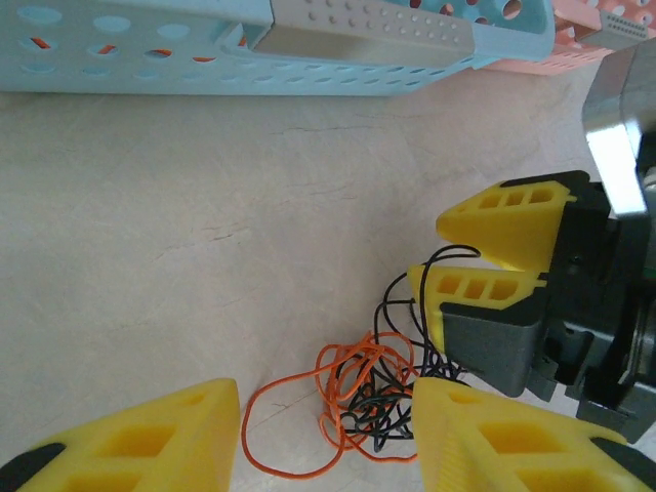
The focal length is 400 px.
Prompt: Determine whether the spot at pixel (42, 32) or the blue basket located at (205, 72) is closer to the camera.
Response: the spot at pixel (42, 32)

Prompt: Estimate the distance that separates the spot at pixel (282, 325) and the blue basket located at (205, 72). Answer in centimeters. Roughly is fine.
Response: 11 centimeters

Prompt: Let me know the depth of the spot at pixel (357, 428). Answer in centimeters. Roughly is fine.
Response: 19 centimeters

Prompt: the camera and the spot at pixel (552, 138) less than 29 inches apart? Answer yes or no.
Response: yes

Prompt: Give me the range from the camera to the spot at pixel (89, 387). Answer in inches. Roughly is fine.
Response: 5 inches

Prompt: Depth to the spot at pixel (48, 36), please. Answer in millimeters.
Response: 96 millimeters

